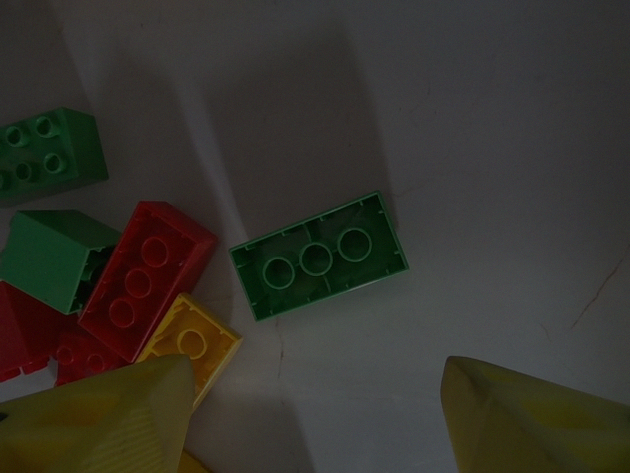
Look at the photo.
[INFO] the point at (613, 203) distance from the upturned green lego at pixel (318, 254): 12 centimetres.
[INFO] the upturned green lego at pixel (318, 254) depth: 15 centimetres.
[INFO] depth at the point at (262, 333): 18 centimetres.
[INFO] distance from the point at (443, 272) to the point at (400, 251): 3 centimetres.
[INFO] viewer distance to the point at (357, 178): 16 centimetres.
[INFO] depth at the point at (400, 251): 14 centimetres.
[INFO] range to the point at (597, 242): 15 centimetres.
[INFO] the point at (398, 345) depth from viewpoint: 17 centimetres.
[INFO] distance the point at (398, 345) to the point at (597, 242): 9 centimetres.
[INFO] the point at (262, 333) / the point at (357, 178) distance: 8 centimetres.
